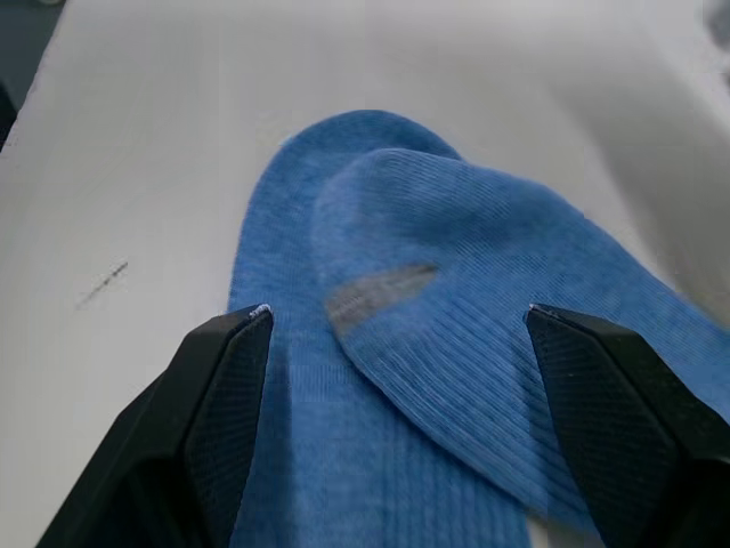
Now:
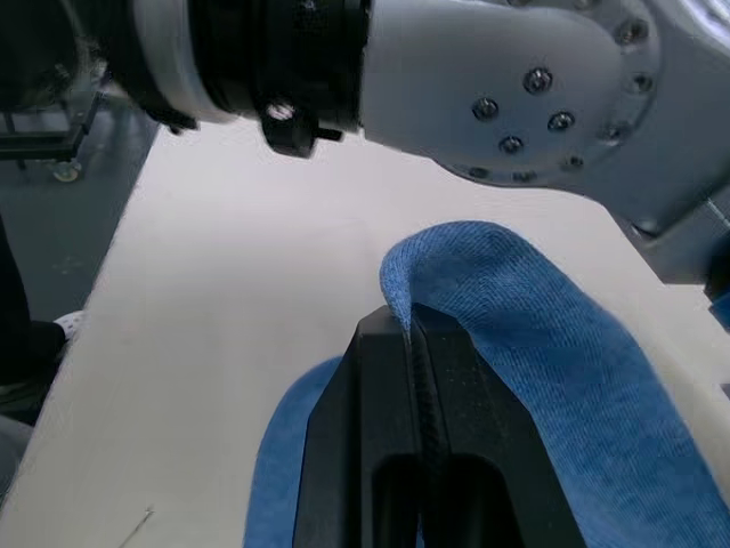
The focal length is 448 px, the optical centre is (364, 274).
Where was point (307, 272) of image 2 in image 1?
[313, 34]
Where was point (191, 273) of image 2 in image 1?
[171, 27]
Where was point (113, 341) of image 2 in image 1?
[79, 92]
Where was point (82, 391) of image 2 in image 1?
[44, 139]
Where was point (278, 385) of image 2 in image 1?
[276, 145]
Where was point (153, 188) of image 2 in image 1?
out of view
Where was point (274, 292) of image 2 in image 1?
[272, 52]
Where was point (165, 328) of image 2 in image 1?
[141, 82]
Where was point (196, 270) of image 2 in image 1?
[178, 23]
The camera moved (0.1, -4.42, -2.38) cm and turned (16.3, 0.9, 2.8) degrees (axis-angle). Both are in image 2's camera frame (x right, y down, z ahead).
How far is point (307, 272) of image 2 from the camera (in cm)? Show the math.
In image 1: (313, 34)
Lens distortion: small
Corrected for the turn = (313, 34) rotated by (-16.3, -0.9, -2.8) degrees = (304, 182)
Shift in y = 182 - 272 = -90 px
Pixels from centre = 182 - 274 = -92 px
Depth = (focal length * move down - pixels from centre * move ahead) / shift = (448 * (-4.42) - (-92) * (-2.38)) / (-90) = (-1980.16 - 218.96) / (-90) = -2199.12 / (-90) = 24.4 cm
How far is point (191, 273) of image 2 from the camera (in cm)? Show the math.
In image 1: (171, 27)
Lens distortion: small
Corrected for the turn = (171, 27) rotated by (-16.3, -0.9, -2.8) degrees = (175, 182)
Shift in y = 182 - 273 = -91 px
Pixels from centre = 182 - 274 = -92 px
Depth = (focal length * move down - pixels from centre * move ahead) / shift = (448 * (-4.42) - (-92) * (-2.38)) / (-91) = (-1980.16 - 218.96) / (-91) = -2199.12 / (-91) = 24.2 cm
